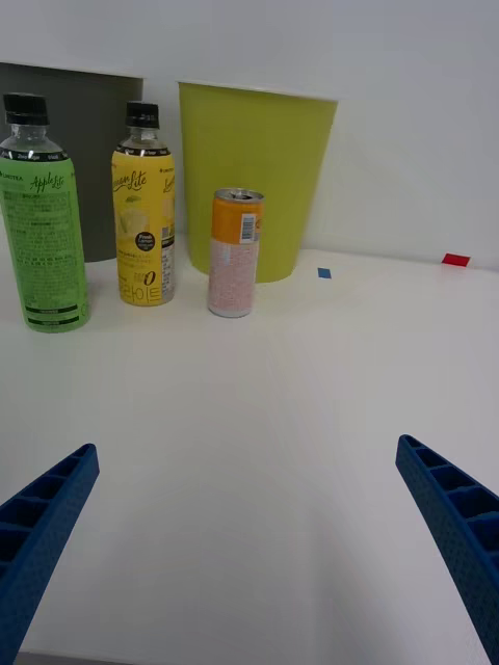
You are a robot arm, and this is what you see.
the orange-and-white can seen at 234,251 width: 5.1 cm
the orange-and-white can seen at 234,251 span: 14.2 cm
measured depth of the orange-and-white can seen at 234,251: 42.4 cm
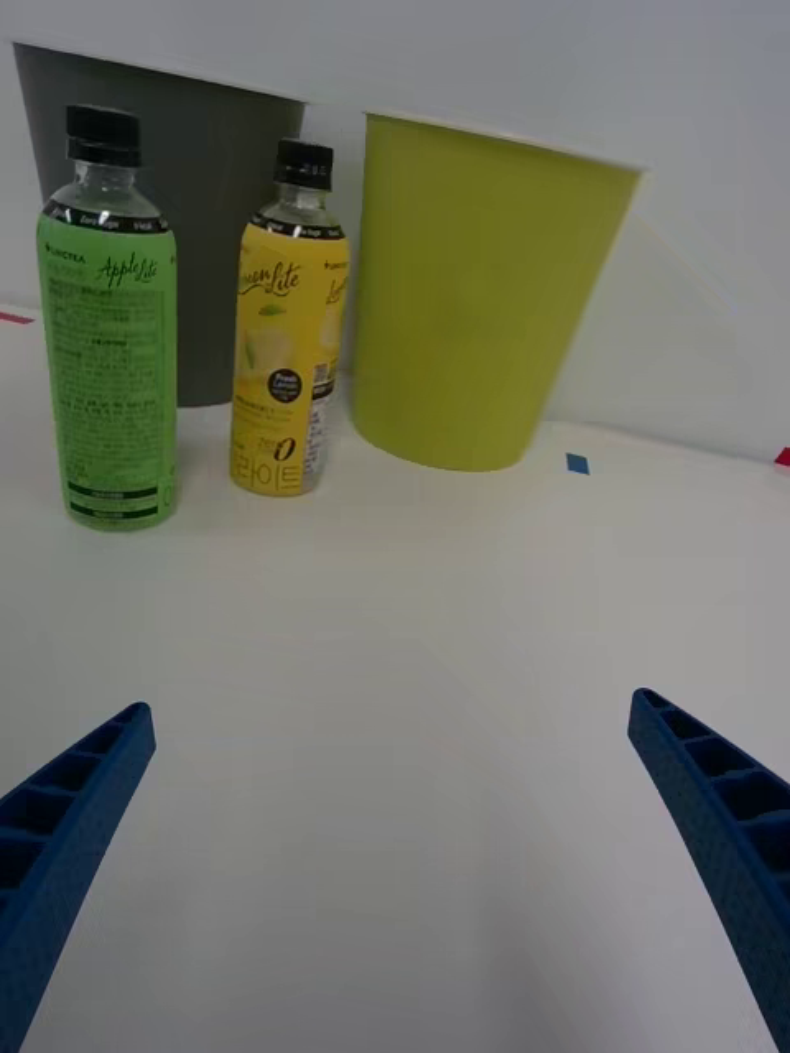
the green plastic bottle seen at 107,331 width: 6.2 cm
the green plastic bottle seen at 107,331 span: 20.5 cm
measured depth of the gray bin seen at 204,249: 46.1 cm
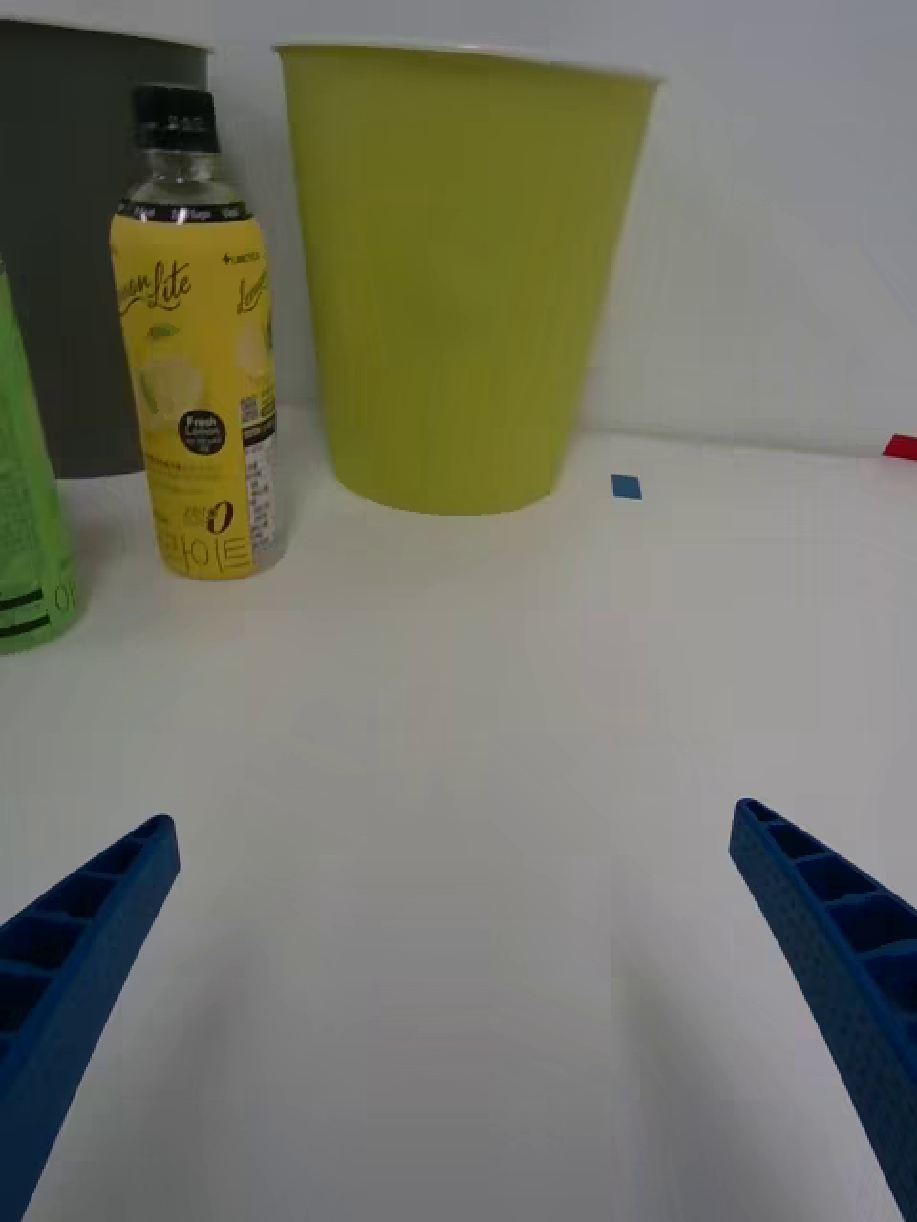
the yellow bottle seen at 197,363 width: 6.2 cm
the yellow bottle seen at 197,363 span: 20.5 cm
measured depth of the light green bin seen at 461,270: 37.2 cm
